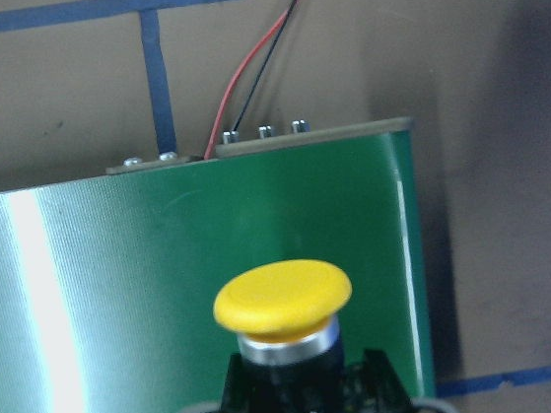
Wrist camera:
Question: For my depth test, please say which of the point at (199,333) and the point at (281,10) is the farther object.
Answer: the point at (281,10)

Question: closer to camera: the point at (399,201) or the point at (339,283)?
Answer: the point at (339,283)

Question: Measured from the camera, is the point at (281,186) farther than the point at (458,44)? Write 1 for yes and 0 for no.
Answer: 0

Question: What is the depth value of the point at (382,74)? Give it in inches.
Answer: roughly 10 inches

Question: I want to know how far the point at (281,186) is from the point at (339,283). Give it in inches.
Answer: roughly 2 inches

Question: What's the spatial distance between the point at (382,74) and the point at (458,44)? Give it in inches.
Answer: roughly 2 inches

